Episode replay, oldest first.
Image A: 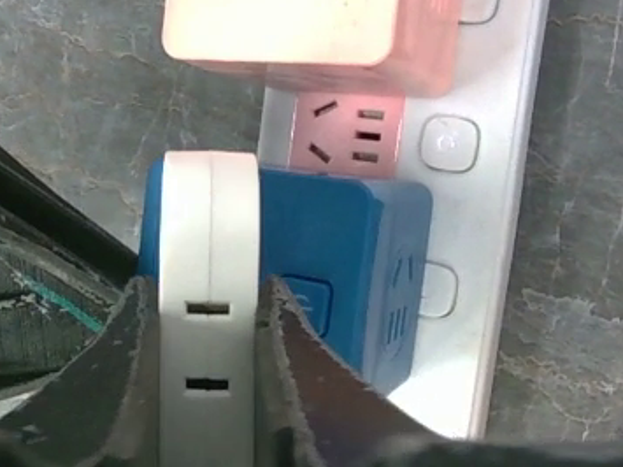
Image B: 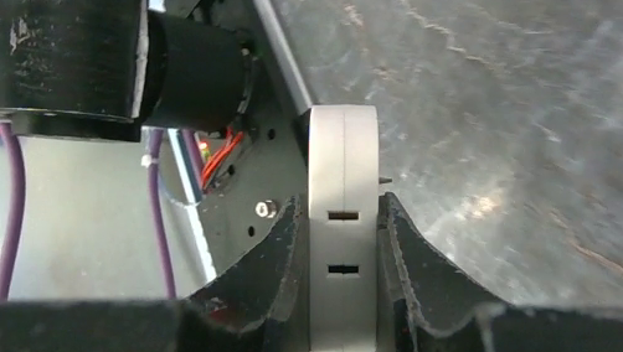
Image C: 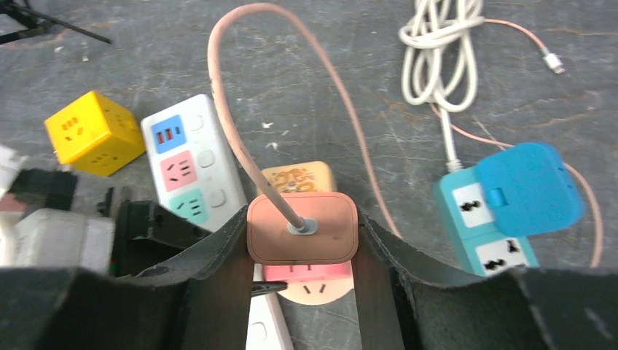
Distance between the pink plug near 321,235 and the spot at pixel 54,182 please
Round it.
~4 inches

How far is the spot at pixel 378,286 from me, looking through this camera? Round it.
~3 inches

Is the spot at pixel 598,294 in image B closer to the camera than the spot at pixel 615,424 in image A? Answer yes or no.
yes

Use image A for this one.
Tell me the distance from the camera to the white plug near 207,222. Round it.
~5 inches

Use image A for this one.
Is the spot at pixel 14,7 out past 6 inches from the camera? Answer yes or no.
yes

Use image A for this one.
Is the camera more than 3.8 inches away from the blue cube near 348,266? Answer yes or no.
yes

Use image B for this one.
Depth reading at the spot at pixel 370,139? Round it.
~5 inches

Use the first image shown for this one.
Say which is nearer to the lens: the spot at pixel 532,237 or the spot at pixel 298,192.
the spot at pixel 298,192

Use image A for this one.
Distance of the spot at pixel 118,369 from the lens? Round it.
~4 inches

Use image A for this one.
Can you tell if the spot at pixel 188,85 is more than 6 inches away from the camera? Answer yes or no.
yes

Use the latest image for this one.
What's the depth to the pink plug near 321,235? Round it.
~5 inches

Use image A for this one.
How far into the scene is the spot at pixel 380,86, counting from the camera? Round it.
~8 inches

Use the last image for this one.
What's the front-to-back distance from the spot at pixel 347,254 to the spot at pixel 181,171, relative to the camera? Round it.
~8 inches

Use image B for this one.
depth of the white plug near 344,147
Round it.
~5 inches

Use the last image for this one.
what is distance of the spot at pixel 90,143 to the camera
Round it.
~12 inches

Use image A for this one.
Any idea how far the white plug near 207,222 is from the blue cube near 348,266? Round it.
~2 inches

